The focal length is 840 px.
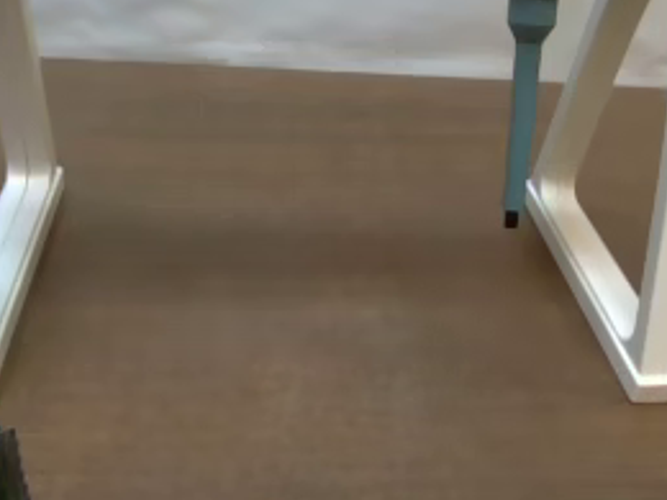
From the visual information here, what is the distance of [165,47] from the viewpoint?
0.621 metres

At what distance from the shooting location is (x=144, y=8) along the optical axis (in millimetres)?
605

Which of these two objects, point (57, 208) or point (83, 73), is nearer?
point (57, 208)

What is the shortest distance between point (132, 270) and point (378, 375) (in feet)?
0.440

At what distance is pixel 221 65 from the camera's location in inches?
24.80

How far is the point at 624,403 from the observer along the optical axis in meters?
0.365

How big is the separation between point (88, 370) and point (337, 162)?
21.7cm

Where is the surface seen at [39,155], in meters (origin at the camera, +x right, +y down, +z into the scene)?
(-0.148, -0.049, 0.440)

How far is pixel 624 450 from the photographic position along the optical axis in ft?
1.127

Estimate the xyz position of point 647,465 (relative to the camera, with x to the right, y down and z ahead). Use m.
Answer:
(0.127, 0.087, 0.338)

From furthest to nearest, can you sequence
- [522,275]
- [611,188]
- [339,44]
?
[339,44] → [611,188] → [522,275]

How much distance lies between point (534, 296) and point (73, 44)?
386 millimetres

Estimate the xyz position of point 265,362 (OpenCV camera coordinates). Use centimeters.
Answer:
(-2.8, 4.8, 37.4)

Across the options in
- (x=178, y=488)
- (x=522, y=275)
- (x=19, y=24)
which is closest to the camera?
(x=178, y=488)

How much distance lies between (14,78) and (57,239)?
0.084 metres

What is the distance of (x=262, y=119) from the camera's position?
561 millimetres

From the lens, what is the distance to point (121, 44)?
617 millimetres

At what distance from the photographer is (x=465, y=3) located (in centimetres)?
62.3

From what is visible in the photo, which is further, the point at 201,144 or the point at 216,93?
the point at 216,93

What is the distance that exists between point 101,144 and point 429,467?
0.297 meters

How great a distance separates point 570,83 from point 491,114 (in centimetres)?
16.2

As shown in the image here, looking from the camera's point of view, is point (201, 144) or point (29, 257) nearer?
point (29, 257)

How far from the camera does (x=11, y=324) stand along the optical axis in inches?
14.55
